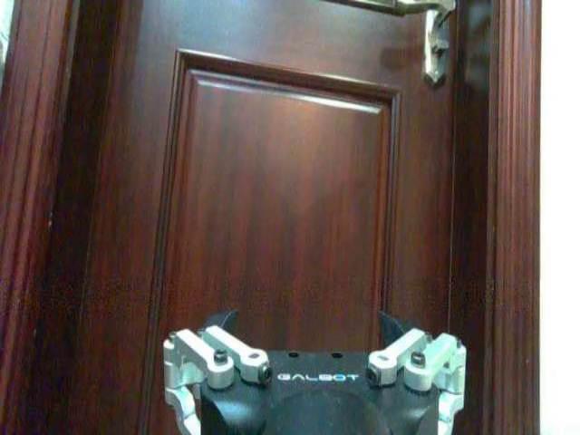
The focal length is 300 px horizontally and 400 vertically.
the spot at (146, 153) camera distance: 54.2 centimetres
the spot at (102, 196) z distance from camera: 52.3 centimetres
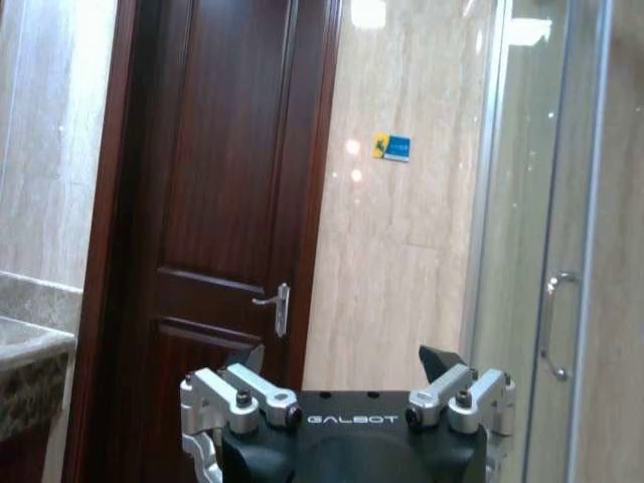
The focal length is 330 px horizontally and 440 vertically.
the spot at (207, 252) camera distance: 123.4 centimetres
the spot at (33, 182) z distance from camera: 119.5 centimetres
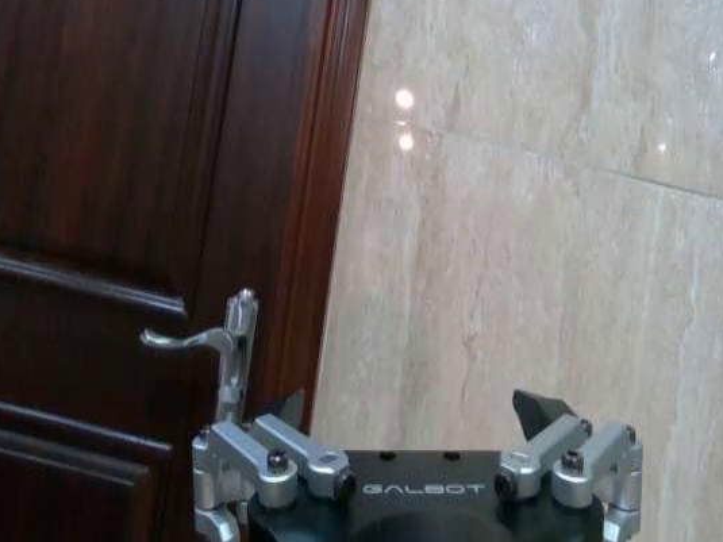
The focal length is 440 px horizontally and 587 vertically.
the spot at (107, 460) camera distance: 58.1 centimetres
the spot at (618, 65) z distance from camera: 43.9 centimetres
